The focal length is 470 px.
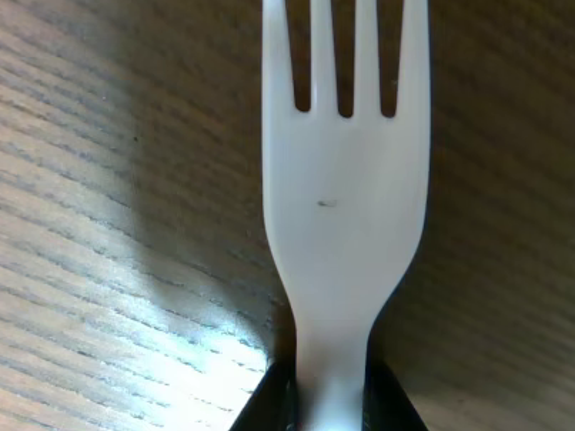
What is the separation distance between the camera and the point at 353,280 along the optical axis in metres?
0.081

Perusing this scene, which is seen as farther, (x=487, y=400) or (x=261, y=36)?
(x=487, y=400)

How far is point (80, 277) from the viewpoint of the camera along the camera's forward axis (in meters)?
0.087

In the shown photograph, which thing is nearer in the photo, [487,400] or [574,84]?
[574,84]

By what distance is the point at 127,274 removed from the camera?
0.087 metres

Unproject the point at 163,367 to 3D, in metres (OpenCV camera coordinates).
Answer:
(-0.025, 0.031, 0.097)

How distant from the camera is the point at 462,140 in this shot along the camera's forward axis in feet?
0.234

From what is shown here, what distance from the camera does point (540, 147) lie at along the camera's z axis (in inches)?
2.79

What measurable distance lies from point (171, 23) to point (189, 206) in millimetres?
29

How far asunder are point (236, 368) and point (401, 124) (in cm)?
5.9

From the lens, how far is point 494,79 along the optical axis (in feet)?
0.220

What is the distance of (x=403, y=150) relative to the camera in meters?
0.071

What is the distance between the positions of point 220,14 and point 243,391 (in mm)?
73

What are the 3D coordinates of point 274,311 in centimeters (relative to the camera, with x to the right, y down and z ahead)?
(-0.2, 1.8, 8.9)

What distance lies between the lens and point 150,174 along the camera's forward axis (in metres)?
0.078

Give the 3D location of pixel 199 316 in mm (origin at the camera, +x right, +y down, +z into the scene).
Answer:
(-17, 19, 90)

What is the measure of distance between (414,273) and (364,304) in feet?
0.035

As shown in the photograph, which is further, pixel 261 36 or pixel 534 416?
pixel 534 416

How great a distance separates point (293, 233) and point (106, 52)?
4.0 centimetres

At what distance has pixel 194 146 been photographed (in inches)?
2.97

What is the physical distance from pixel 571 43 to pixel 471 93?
0.050ft
